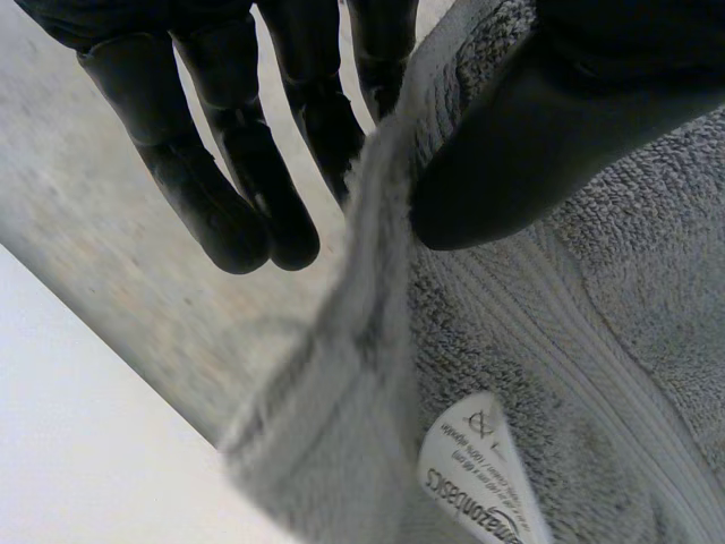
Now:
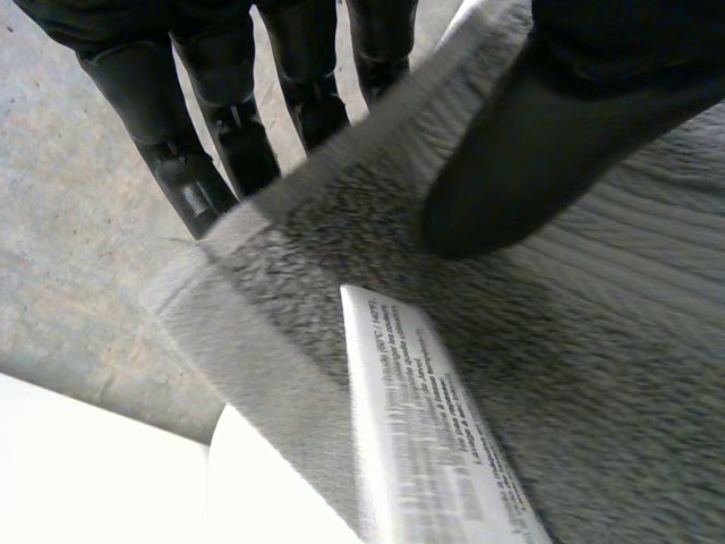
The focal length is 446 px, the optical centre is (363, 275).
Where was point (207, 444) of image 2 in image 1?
out of view
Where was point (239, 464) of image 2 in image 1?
out of view
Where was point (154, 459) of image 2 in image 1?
out of view
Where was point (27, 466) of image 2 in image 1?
out of view
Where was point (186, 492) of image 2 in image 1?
out of view
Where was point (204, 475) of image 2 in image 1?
out of view
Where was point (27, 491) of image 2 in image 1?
out of view
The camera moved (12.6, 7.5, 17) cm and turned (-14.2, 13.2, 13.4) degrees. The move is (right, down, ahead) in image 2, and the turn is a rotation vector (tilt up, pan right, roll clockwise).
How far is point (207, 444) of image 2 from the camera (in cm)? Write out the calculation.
In image 1: out of view, so can't triangulate
Estimated depth ≈ 56.4 cm
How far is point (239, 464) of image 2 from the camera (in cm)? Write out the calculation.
In image 1: out of view, so can't triangulate
Estimated depth ≈ 42.9 cm
